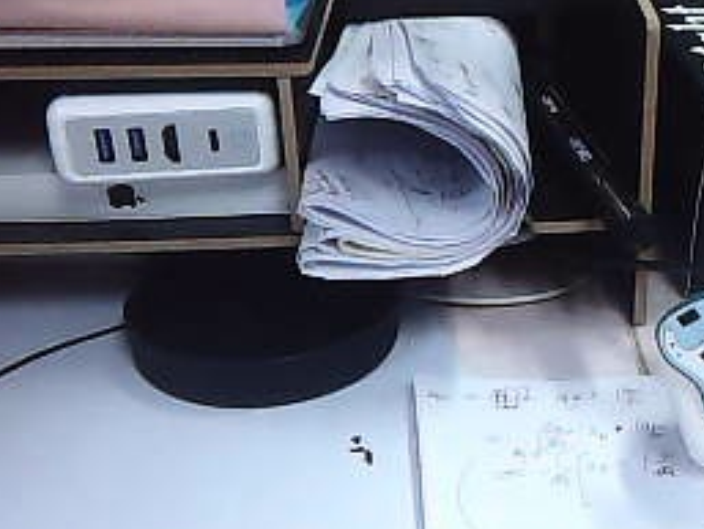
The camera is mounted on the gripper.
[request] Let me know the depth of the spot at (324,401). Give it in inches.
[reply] 17.4
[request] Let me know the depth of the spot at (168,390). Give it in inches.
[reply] 17.8
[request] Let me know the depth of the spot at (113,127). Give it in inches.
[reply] 17.8
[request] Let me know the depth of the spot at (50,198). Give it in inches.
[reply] 18.9
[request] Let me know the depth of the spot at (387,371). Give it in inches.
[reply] 18.0
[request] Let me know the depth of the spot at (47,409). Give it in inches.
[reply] 17.7
